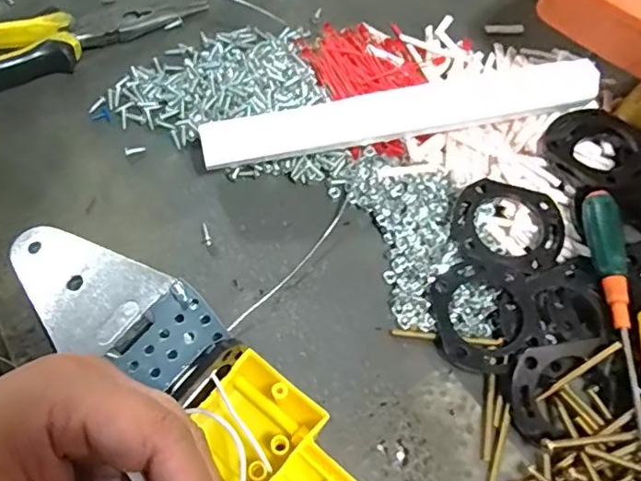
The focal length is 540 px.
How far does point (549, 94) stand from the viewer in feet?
1.10

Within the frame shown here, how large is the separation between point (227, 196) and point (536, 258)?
0.17 metres

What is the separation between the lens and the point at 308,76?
353 millimetres

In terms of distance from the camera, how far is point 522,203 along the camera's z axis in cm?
32.5

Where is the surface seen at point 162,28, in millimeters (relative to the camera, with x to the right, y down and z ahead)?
(-112, -150, 373)

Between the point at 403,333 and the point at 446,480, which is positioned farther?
the point at 403,333

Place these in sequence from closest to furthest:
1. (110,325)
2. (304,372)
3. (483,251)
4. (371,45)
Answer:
(110,325) → (304,372) → (483,251) → (371,45)

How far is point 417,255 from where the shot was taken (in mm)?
310

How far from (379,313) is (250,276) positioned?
7.2 centimetres

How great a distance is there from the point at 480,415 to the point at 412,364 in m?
0.04

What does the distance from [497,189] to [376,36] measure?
135 mm

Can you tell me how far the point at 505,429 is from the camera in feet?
0.89

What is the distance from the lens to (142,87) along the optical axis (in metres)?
0.34

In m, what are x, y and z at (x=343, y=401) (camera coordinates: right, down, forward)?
(0.011, 0.079, 0.268)

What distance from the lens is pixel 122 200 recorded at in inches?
12.13

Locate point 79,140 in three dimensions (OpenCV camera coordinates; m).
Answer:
(-0.151, -0.063, 0.321)

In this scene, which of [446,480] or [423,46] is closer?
[446,480]

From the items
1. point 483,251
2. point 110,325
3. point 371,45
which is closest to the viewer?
point 110,325

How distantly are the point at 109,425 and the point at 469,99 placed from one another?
26.3 centimetres

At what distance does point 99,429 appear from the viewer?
147mm

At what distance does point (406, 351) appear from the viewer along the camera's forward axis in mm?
286

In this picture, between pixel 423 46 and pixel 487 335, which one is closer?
pixel 487 335

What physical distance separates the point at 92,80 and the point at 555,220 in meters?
0.29
